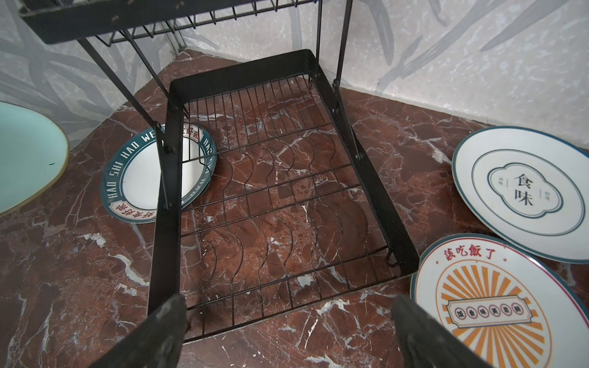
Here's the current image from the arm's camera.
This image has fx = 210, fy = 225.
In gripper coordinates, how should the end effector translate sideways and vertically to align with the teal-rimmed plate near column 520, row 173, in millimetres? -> Right by 355 mm, down by 38 mm
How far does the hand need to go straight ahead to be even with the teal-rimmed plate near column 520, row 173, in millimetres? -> Approx. 232 mm
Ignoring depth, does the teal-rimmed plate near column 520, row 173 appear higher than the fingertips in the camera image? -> Yes
